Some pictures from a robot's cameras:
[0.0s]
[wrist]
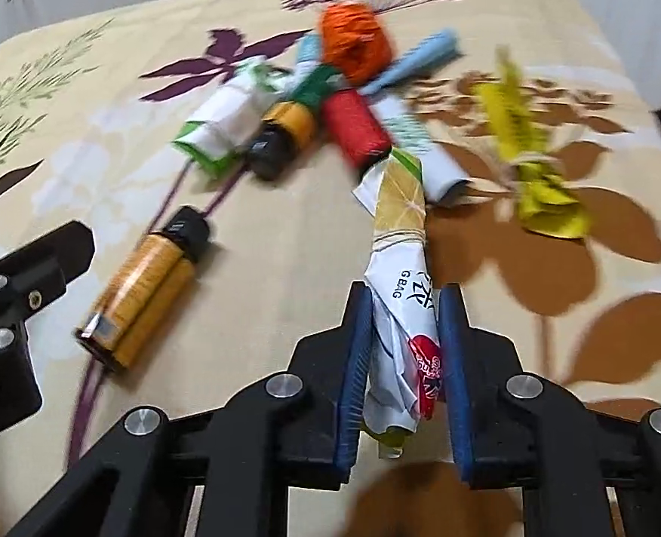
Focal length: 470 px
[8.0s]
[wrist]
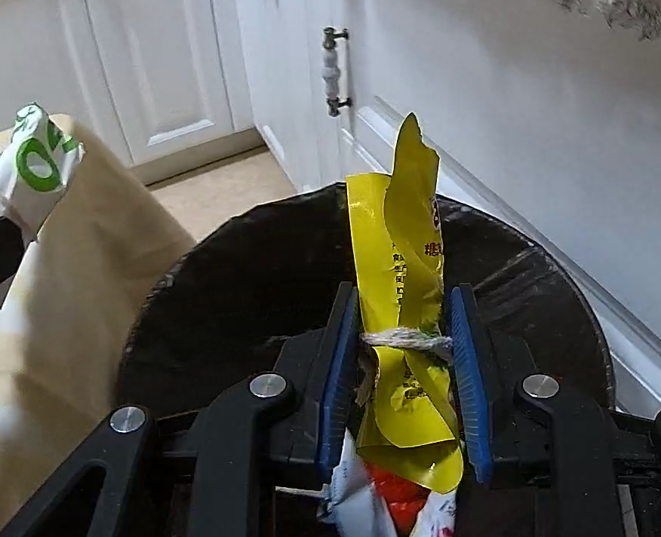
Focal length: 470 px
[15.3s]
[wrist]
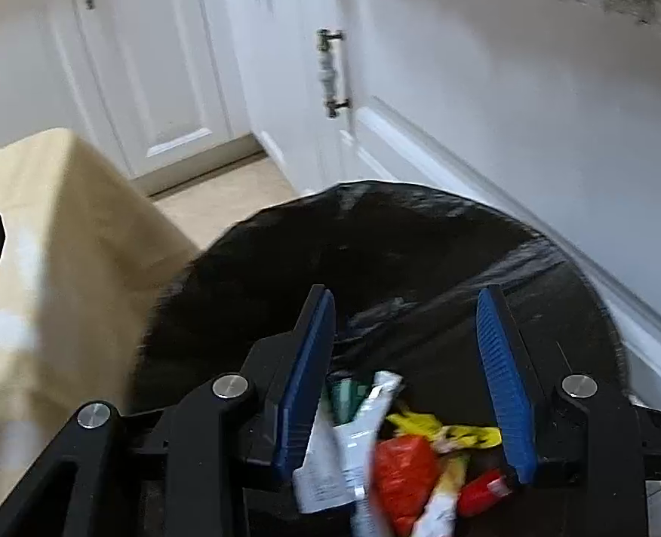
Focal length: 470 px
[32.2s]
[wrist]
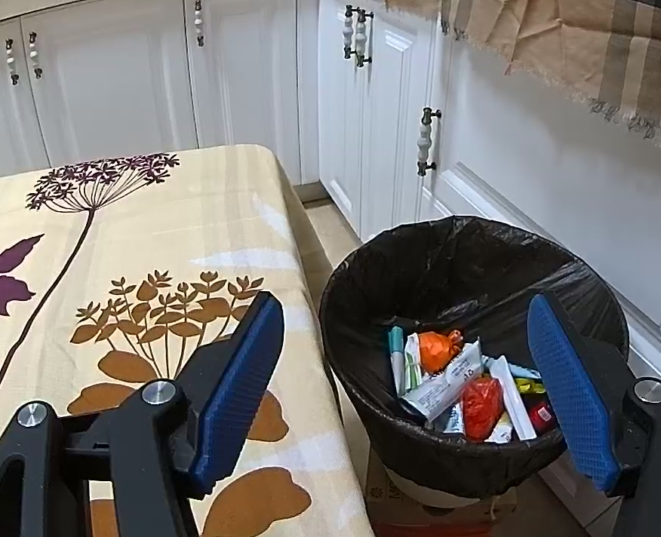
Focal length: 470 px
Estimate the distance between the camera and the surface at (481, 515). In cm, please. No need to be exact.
51 cm.
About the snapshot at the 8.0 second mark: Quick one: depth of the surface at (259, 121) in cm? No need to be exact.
115 cm.
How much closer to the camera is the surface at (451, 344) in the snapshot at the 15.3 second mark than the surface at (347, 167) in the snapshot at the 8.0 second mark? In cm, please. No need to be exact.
36 cm.
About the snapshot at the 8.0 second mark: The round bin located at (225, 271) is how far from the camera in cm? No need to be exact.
32 cm.
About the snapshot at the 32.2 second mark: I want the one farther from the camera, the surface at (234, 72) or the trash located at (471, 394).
The surface at (234, 72).
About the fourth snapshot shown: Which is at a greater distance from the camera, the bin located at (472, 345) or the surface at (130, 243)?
The bin located at (472, 345).
